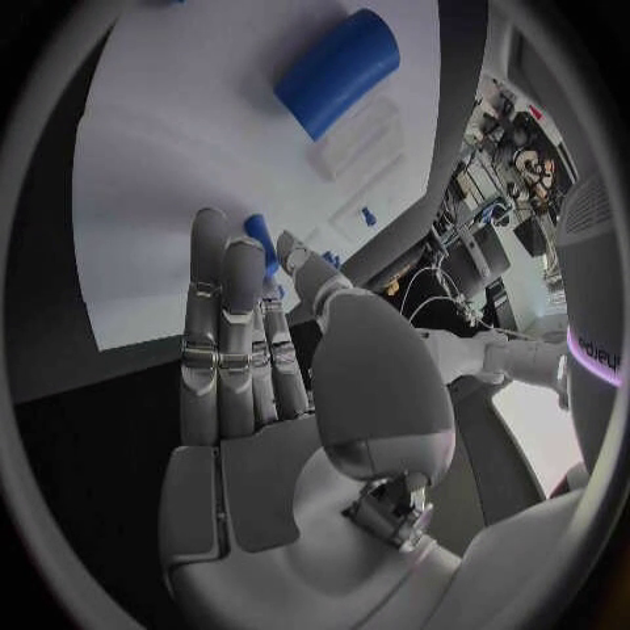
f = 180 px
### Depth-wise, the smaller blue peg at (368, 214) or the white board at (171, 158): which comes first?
the white board

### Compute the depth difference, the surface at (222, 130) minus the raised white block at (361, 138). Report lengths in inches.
-2.0 inches

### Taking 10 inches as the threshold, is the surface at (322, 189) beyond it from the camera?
no

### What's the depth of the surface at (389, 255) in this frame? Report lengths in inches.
22.7 inches

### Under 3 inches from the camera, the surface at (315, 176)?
no

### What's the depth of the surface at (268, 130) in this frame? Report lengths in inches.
3.3 inches

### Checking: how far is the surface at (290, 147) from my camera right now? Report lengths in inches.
4.1 inches

